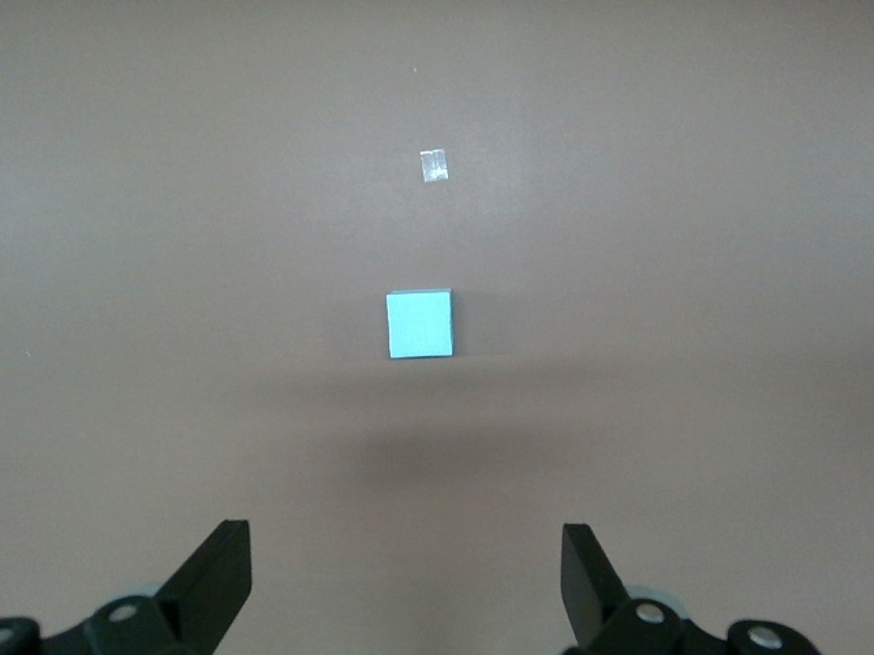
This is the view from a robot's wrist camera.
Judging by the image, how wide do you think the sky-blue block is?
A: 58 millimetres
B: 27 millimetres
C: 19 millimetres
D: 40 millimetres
A
